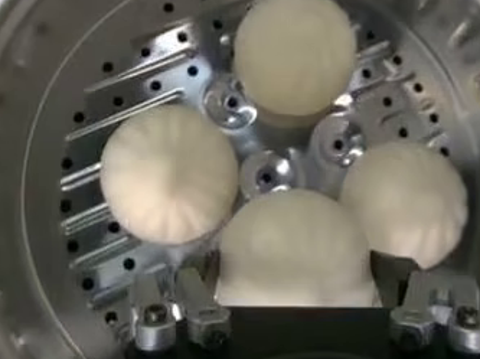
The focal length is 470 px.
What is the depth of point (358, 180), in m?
0.271
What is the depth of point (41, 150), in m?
0.272
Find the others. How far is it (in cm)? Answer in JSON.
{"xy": [169, 173], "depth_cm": 24.1}
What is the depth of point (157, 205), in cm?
24.4
